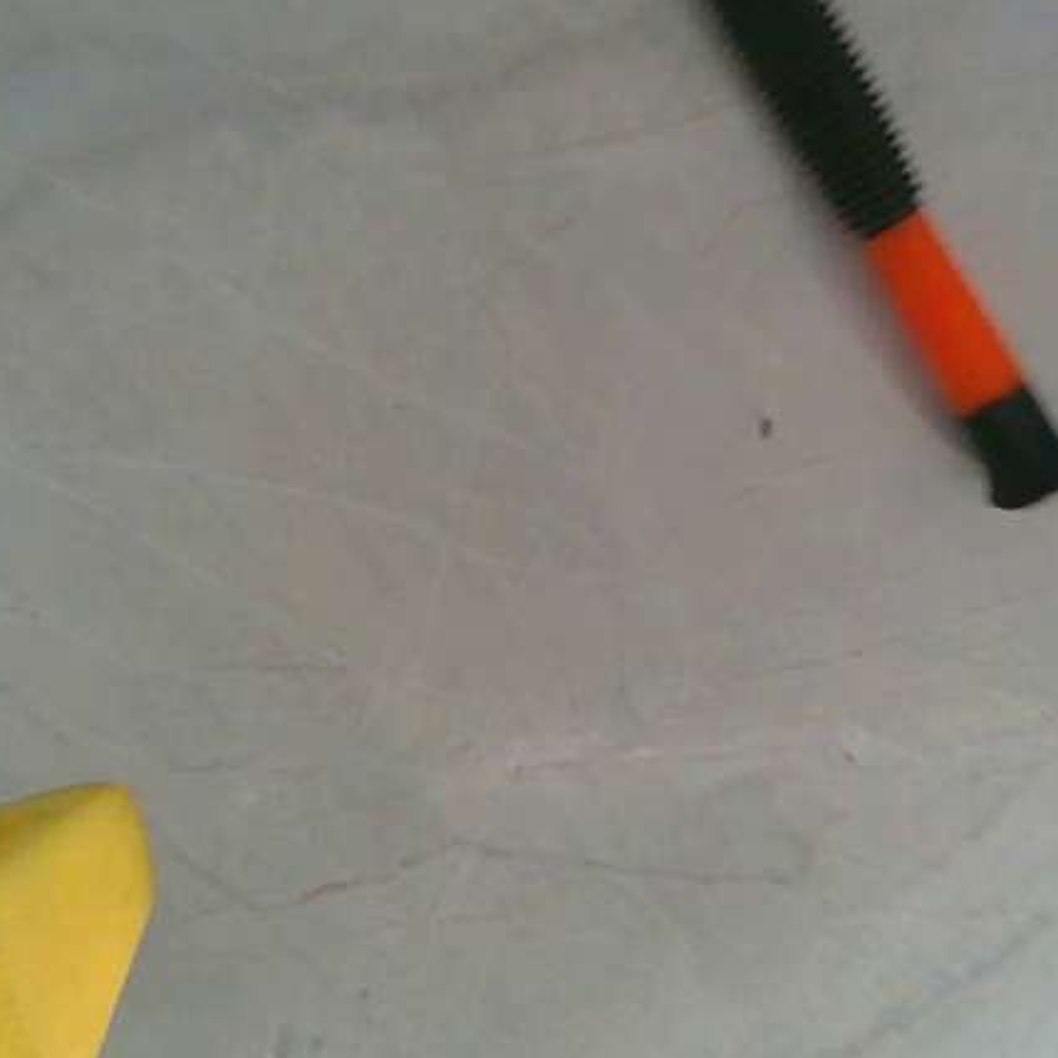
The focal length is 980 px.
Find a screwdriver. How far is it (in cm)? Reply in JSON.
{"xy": [796, 48], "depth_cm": 13.0}
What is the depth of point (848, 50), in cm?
13.3
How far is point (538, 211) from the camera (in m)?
0.140
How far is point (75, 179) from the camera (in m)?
0.130
